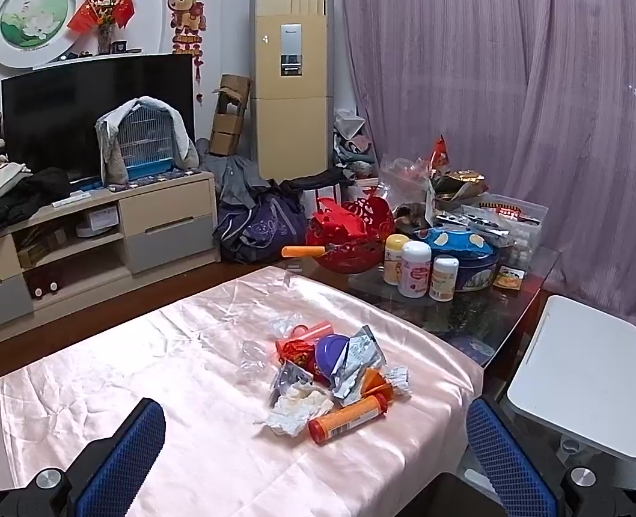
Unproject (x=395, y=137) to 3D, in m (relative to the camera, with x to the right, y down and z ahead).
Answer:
(0.473, -0.753, 2.182)

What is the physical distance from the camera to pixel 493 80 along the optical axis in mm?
1620

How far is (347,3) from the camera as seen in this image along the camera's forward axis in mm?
2049

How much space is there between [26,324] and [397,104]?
230.3 cm

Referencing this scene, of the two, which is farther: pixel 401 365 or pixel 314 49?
pixel 314 49

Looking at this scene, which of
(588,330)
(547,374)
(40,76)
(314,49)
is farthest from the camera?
(314,49)

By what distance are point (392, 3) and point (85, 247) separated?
2155mm

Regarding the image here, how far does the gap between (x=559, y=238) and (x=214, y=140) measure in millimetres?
1923

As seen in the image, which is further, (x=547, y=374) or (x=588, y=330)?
(x=588, y=330)

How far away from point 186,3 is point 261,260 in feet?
5.619

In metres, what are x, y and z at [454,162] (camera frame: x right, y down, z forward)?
(0.759, -0.551, 1.943)

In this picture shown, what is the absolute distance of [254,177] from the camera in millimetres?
2027

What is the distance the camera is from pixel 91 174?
64.74 inches

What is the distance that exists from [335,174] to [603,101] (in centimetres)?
155.8

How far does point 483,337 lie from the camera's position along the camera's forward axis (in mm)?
612

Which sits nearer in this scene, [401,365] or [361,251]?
[401,365]

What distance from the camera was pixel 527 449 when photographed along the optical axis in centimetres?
7.2

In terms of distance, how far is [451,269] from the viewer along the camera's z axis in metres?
0.699

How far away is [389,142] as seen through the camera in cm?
223.2

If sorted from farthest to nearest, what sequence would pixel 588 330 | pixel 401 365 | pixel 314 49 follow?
1. pixel 314 49
2. pixel 588 330
3. pixel 401 365

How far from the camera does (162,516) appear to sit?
11.35 inches

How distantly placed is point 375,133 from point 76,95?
179.6cm

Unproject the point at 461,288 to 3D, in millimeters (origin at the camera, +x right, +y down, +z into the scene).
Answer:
(313, 61, 761)
